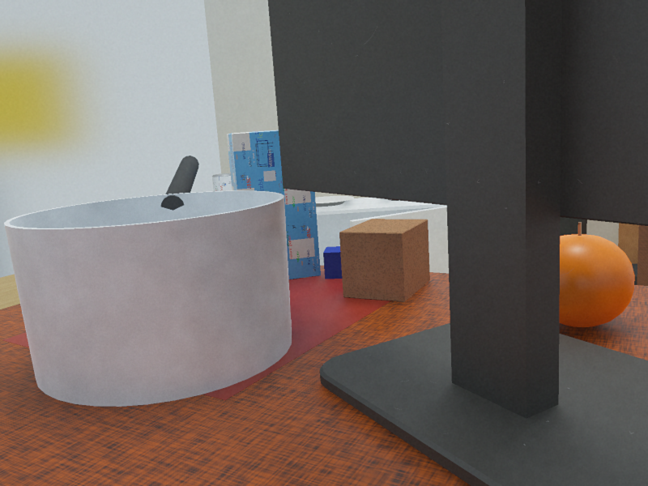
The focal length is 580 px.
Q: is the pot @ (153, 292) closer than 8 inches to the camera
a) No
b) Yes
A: a) No
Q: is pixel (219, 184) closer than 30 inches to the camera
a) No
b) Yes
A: a) No
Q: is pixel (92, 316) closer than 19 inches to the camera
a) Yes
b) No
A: a) Yes
